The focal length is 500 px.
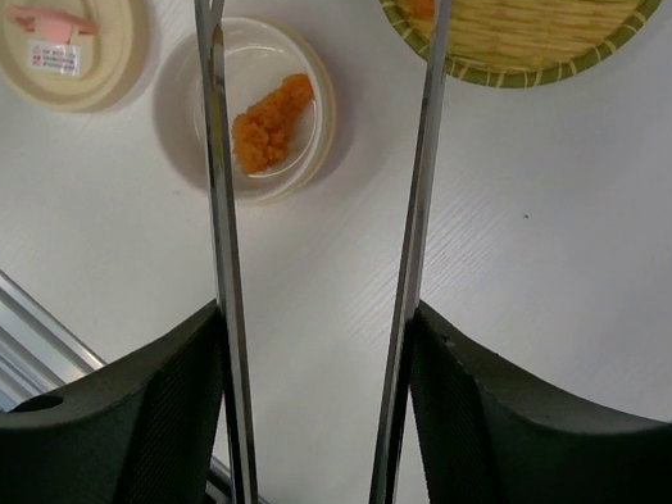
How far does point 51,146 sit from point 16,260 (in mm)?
103

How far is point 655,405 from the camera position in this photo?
36.6 centimetres

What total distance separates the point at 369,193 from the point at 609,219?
0.161m

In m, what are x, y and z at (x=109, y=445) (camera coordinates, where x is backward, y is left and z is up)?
(-0.065, 0.029, -0.025)

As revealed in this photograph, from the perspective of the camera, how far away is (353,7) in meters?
0.322

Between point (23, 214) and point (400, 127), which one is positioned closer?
point (400, 127)

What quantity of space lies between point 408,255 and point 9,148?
0.316m

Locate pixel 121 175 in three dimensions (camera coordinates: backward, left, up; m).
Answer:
(-0.373, 0.162, 0.058)

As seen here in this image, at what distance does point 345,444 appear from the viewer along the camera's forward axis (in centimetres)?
40.7

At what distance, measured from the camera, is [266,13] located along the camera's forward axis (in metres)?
0.330

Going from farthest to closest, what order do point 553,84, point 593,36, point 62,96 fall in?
point 62,96 → point 553,84 → point 593,36

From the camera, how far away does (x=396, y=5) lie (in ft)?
0.987

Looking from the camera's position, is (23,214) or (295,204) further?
(23,214)

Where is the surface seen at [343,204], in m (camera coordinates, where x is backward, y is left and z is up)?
(-0.357, -0.005, 0.034)

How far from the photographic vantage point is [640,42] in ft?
1.004

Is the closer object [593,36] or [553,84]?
[593,36]

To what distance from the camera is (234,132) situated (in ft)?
0.992

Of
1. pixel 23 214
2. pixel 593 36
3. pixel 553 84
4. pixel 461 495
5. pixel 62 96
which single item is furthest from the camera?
pixel 23 214

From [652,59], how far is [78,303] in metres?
0.448

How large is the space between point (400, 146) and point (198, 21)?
15.9cm

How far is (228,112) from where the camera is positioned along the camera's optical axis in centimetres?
34.1

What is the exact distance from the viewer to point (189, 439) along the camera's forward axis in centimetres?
10.0

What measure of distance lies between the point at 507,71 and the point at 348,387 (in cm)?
25.3
